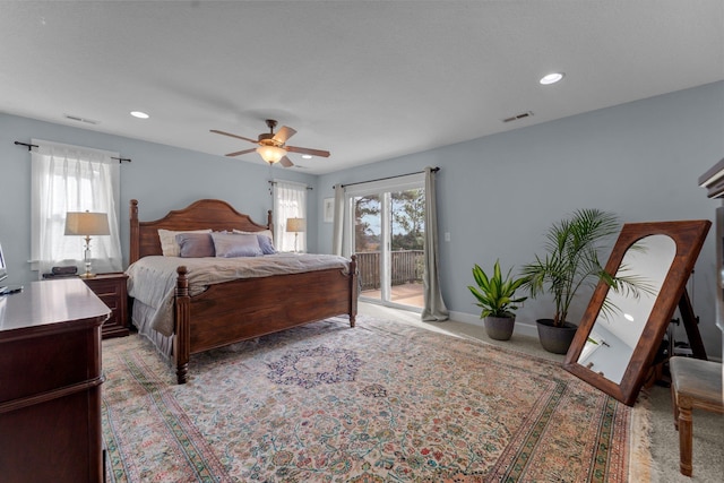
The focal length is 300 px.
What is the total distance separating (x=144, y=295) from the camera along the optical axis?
10.1ft

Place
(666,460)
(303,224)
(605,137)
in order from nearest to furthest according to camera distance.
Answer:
1. (666,460)
2. (605,137)
3. (303,224)

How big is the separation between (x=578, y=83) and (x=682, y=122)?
1.06 meters

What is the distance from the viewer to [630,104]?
2932mm

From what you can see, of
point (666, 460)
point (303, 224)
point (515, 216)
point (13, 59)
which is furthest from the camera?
point (303, 224)

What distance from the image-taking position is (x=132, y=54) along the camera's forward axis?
2.17 m

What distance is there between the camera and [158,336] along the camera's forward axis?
2805 millimetres

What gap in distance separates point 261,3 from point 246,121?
181 centimetres

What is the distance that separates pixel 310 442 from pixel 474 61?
2764 mm

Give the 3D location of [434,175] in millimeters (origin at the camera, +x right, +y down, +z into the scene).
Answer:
(1054, -948, 4391)

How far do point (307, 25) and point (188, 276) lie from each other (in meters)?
2.03

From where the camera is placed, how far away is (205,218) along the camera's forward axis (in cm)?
458

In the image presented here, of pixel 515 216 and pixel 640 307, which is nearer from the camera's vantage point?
pixel 640 307

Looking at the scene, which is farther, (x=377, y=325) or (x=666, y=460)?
(x=377, y=325)

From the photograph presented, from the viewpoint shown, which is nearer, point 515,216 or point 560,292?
point 560,292

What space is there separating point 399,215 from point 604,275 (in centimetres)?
291

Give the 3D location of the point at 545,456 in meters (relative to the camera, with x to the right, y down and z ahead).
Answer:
(0.97, 1.13, 1.60)

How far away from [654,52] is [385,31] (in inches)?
75.8

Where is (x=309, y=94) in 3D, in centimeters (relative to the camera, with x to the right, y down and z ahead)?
(-48, -134, 276)

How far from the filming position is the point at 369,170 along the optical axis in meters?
5.34

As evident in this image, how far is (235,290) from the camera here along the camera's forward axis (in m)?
2.75

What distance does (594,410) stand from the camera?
79.4 inches

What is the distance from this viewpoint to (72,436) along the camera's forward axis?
38.1 inches
